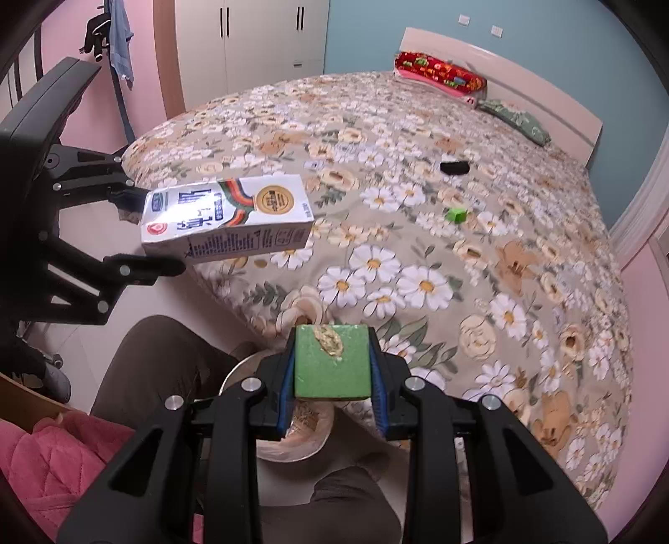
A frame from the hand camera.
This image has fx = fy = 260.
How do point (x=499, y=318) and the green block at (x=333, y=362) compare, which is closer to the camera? The green block at (x=333, y=362).
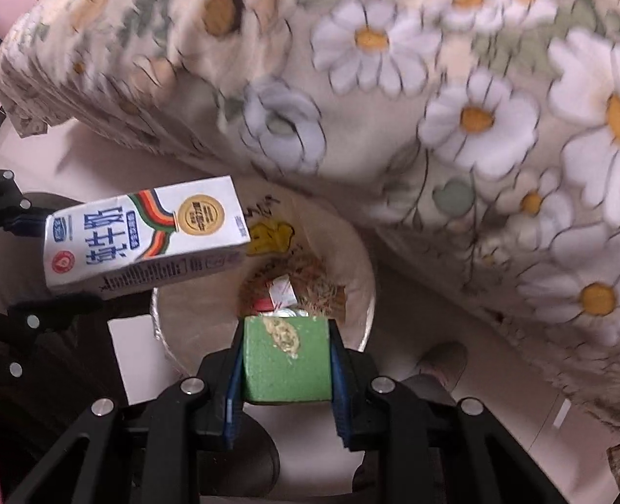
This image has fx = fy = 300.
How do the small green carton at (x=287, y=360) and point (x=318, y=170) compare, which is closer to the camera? The small green carton at (x=287, y=360).
